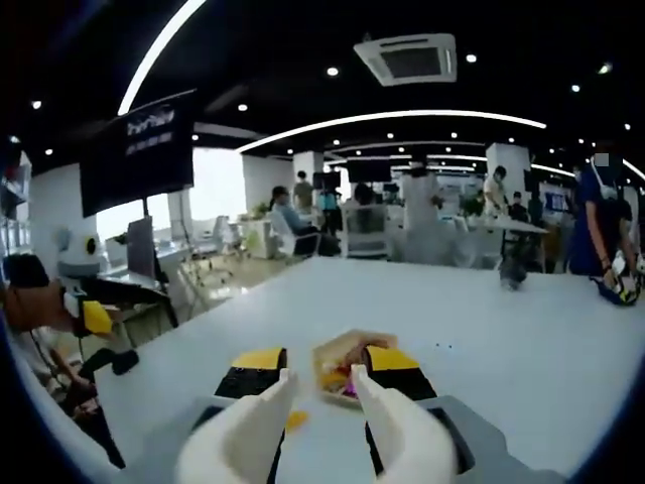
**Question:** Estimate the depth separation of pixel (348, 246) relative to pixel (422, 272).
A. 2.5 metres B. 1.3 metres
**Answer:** B. 1.3 metres

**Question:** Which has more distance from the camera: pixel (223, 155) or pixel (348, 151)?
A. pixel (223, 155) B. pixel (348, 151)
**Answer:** B. pixel (348, 151)

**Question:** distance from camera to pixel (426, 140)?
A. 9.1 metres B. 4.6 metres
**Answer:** B. 4.6 metres

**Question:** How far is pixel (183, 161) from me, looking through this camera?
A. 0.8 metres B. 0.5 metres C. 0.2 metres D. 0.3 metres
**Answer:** B. 0.5 metres

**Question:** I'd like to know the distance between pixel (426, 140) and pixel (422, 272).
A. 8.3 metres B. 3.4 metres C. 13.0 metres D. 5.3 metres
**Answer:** D. 5.3 metres

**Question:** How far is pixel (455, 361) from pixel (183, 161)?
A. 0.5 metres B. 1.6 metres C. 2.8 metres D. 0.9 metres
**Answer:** D. 0.9 metres

